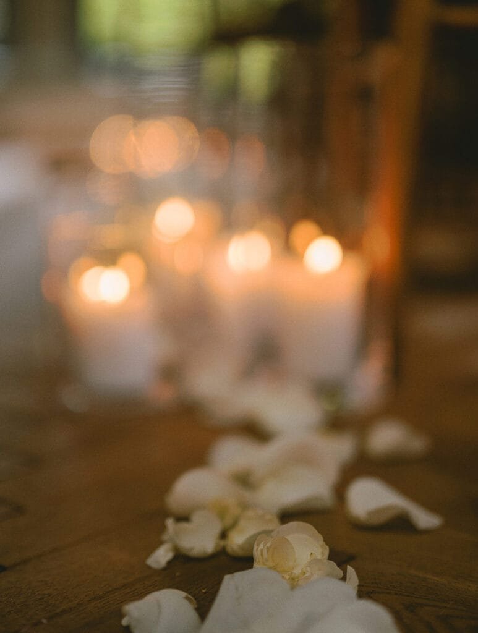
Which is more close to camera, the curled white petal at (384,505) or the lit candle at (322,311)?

Pretty sure it's the curled white petal.

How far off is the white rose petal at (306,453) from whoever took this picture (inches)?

Around 21 in.

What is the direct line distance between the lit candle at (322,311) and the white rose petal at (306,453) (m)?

About 0.14 m apart.

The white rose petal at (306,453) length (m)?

0.05 m end to end.

